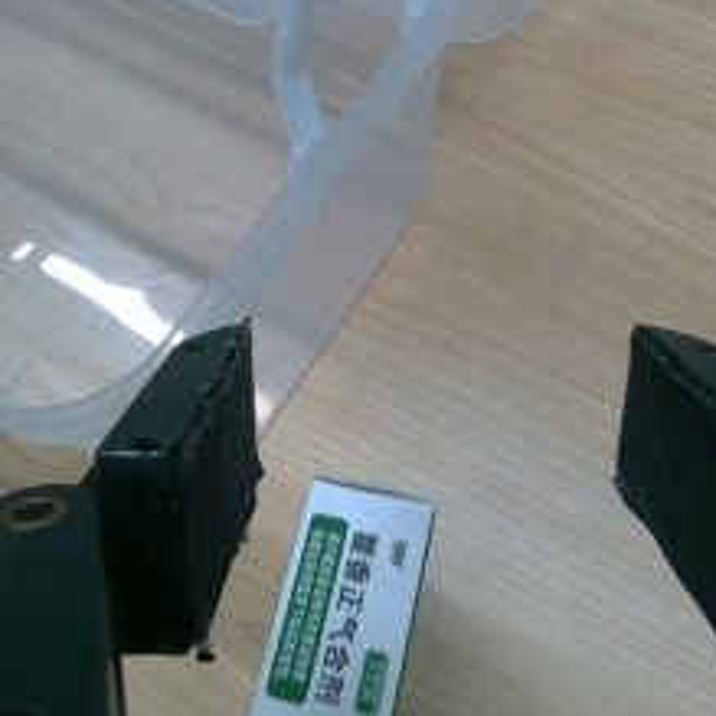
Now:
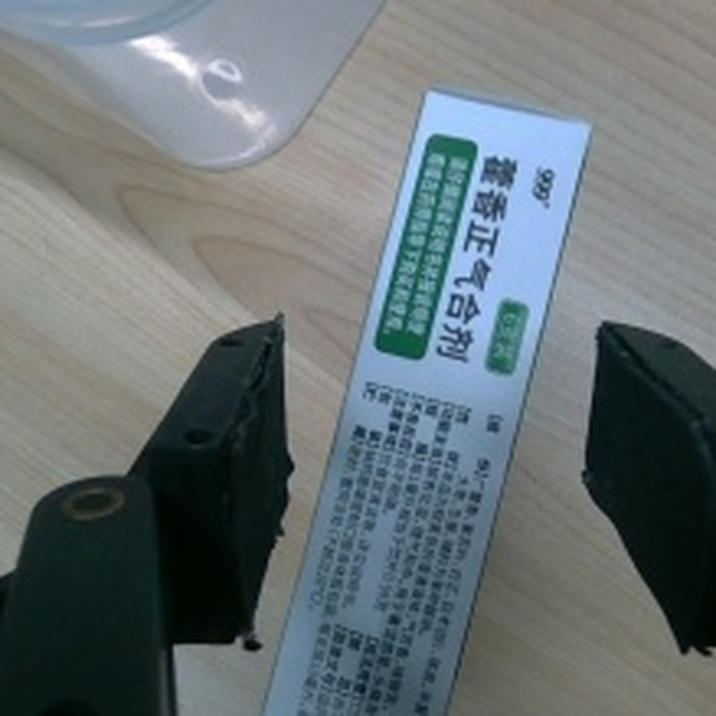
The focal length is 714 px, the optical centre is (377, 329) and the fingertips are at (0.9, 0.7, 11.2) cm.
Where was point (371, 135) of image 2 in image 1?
[305, 465]
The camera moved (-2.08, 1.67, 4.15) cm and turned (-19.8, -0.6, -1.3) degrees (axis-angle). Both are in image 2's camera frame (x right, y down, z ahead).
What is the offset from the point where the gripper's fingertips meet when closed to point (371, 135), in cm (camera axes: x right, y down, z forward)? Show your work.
Same point in image 1: (305, 465)
Lens distortion: small
Corrected for the turn = (305, 465) rotated by (19.8, 0.6, 1.3) degrees = (313, 214)
Shift in y = 214 - 135 = 79 px
Pixels from centre = 214 - 329 = -115 px
Depth = (focal length * move down - pixels from centre * move ahead) / shift = (714 * 1.67 - (-115) * 4.15) / 79 = (1192.38 - (-477.25)) / 79 = 1669.63 / 79 = 21.1 cm
Right of the camera = (x - centre x) * depth / focal length = (371 - 377) * 21.1 / 714 = -0.2 cm
Down from the camera = (y - centre y) * depth / focal length = (135 - 329) * 21.1 / 714 = -5.7 cm
Offset = (right, down, depth) - fingertips = (-0.2, -5.7, 21.1) - (0.9, 0.7, 11.2) = (-1.1, -6.4, 9.9) cm
Is that point where the fingertips would close? no
